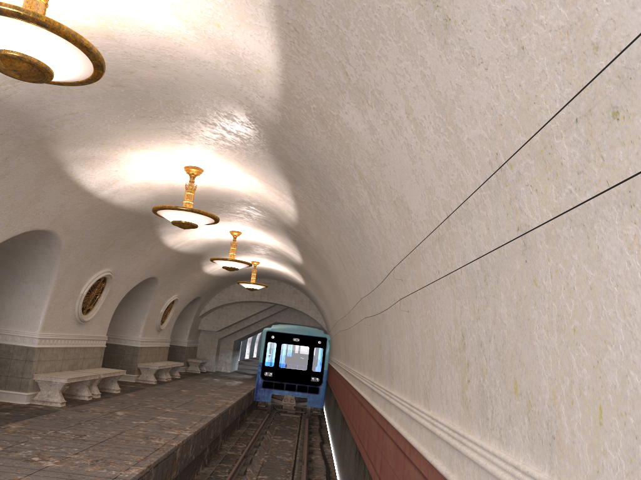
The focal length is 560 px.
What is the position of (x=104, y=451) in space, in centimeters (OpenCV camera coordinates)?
(-263, 258, 677)

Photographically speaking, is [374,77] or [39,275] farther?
[39,275]

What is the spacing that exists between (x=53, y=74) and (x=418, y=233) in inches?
104

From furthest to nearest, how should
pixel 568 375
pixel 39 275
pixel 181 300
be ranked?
pixel 181 300
pixel 39 275
pixel 568 375

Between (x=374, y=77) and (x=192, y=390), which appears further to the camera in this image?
(x=192, y=390)

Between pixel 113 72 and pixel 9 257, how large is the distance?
5.66 meters

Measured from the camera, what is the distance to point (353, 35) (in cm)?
278

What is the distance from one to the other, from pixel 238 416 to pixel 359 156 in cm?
1346

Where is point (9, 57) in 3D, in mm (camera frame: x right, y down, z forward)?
(-1958, -1151, 3490)

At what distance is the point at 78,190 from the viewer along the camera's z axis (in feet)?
27.3

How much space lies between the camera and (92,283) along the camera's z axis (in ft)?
36.7

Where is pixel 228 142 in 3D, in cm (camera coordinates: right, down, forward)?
(-115, -122, 694)

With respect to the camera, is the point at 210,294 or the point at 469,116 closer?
the point at 469,116

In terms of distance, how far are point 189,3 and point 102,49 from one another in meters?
1.52

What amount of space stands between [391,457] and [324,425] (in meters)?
14.6

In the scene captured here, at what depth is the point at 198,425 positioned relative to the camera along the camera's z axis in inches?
374

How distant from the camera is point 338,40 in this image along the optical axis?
9.81 feet

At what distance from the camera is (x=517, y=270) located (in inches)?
74.5

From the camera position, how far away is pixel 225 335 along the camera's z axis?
23852mm

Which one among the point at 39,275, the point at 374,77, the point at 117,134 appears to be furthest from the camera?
the point at 39,275

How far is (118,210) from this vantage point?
978cm

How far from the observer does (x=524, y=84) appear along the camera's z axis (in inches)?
61.8

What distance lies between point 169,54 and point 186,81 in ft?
1.63
